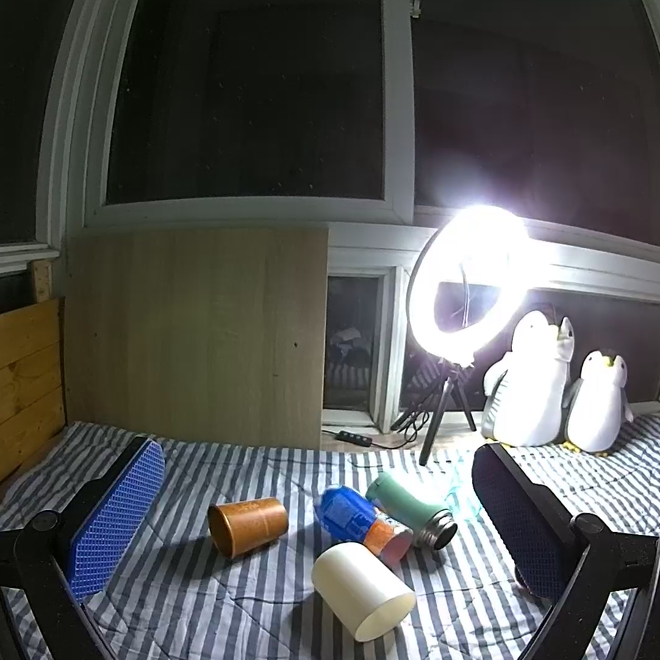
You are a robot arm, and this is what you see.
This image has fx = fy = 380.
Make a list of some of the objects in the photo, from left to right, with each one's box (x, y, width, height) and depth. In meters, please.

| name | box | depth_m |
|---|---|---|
| wooden board | [64, 228, 263, 220] | 0.683 |
| brown cup | [207, 498, 82, 60] | 0.391 |
| white cup | [311, 543, 105, 99] | 0.286 |
| blue plastic bottle | [315, 486, 61, 57] | 0.434 |
| green bottle | [365, 471, 92, 79] | 0.455 |
| ring light | [407, 206, 126, 161] | 0.663 |
| penguin plush toy | [482, 311, 92, 136] | 0.678 |
| penguin plush toy | [564, 351, 70, 102] | 0.598 |

